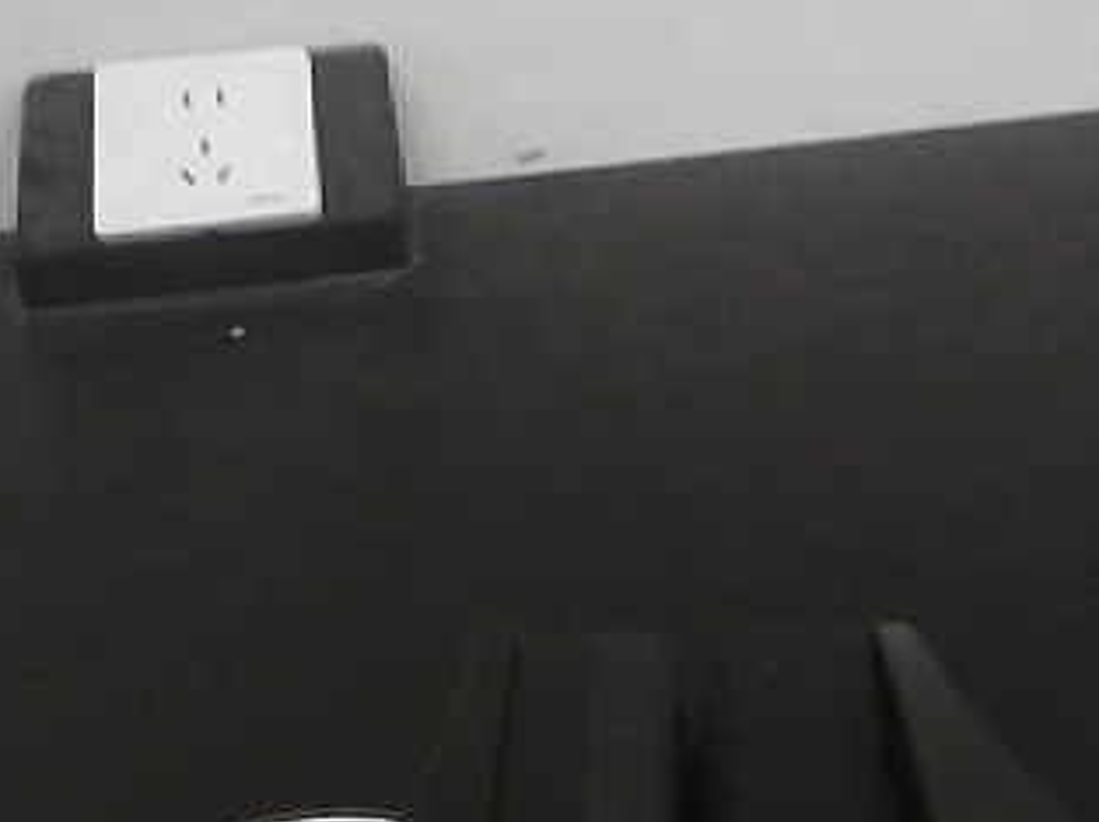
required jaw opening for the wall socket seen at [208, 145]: 84 millimetres
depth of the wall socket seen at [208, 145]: 691 millimetres
